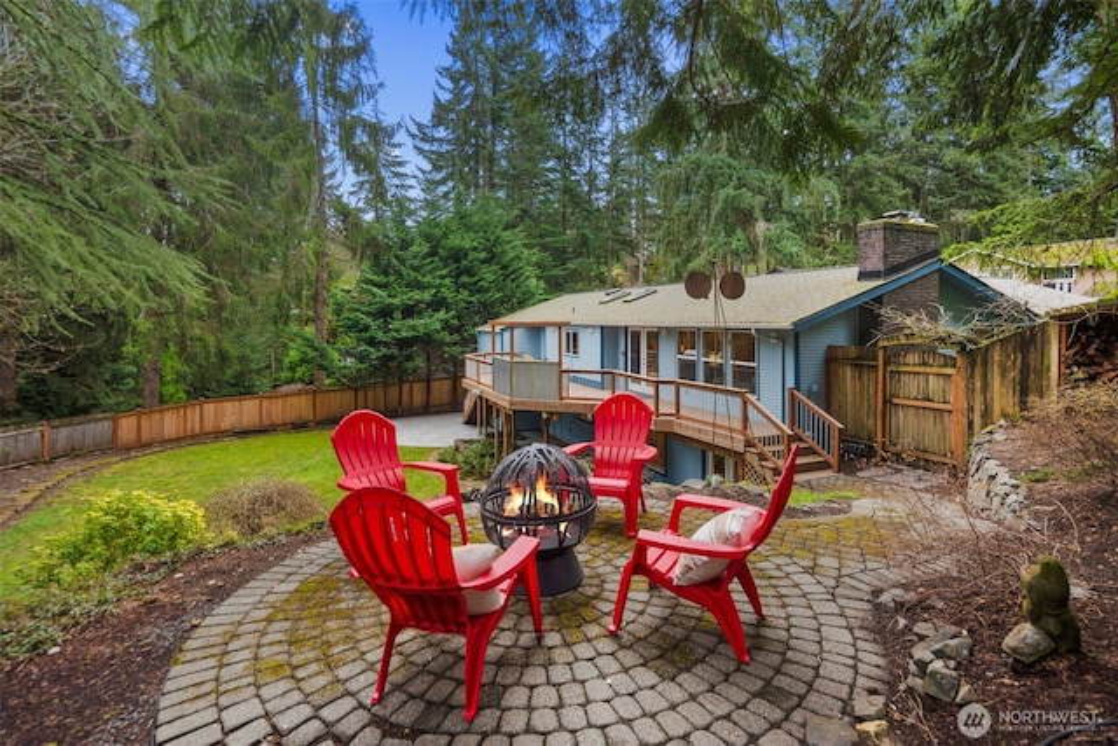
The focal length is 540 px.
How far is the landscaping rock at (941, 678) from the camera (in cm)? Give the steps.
Edge pixels: (943, 660), (930, 696)
Physical size ~ 17.2 cm
Size in pixels = sqrt((943 - 930)**2 + (696 - 660)**2) = 38 px
Depth = focal length * physical size / size in pixels = 540 * 17.2 / 38 = 244.4 cm
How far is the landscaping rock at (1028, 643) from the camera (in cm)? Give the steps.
Edge pixels: (1011, 629), (1047, 656)
Physical size ~ 20.0 cm
Size in pixels = sqrt((1047 - 1011)**2 + (656 - 629)**2) = 45 px
Depth = focal length * physical size / size in pixels = 540 * 20.0 / 45 = 240.0 cm
